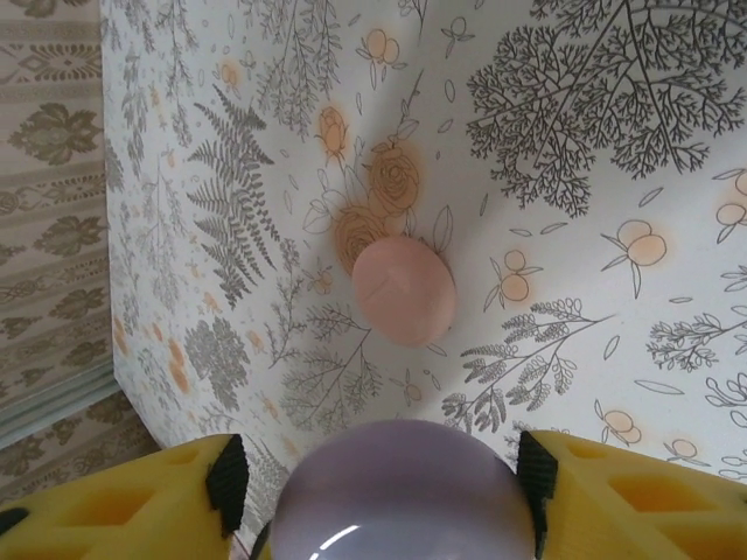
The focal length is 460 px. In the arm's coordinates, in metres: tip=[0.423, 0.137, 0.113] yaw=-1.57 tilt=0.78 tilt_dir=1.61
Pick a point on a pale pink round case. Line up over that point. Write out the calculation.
Pale pink round case: pixel (405, 291)
Spot straight below the gripper: (382, 453)
Error right in the image ≈ -0.058 m (measured in the arm's xy plane; from this camera angle, the point appears right of the landing spot)
Error up in the image ≈ -0.013 m (measured in the arm's xy plane; from this camera angle, the point appears above the landing spot)
Image right, in the arm's axes = (cos(yaw), sin(yaw)) = (cos(-1.57), sin(-1.57)) = (0.001, -1.000)
Image up, in the arm's axes = (-sin(yaw), cos(yaw)) = (1.000, 0.001)
Move = error right × image right + error up × image up = -0.058 × (0.001, -1.000) + (-0.013) × (1.000, 0.001) = (-0.013, 0.058) m
Goal = tip + move = (0.423, 0.137) + (-0.013, 0.058) = (0.410, 0.195) m
Length of the move = √((-0.013)² + 0.058²) = 0.059 m
Lined up already (within 0.02 m)? 0.059 ≥ 0.02, so no
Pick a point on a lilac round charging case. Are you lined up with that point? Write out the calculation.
Lilac round charging case: pixel (403, 508)
Spot straight below the gripper: (382, 453)
Error right in the image ≈ 0.015 m
Error up in the image ≈ 0.007 m (measured in the arm's xy plane; from this camera angle, the point appears below the landing spot)
Image right, in the arm's axes = (cos(yaw), sin(yaw)) = (cos(-1.57), sin(-1.57)) = (0.001, -1.000)
Image up, in the arm's axes = (-sin(yaw), cos(yaw)) = (1.000, 0.001)
Move = error right × image right + error up × image up = 0.015 × (0.001, -1.000) + 0.007 × (1.000, 0.001) = (0.007, -0.015) m
Goal = tip + move = (0.423, 0.137) + (0.007, -0.015) = (0.430, 0.122) m
Length of the move = √(0.007² + (-0.015)²) = 0.017 m
Lined up (within 0.02 m)? 0.017 < 0.02, so yes
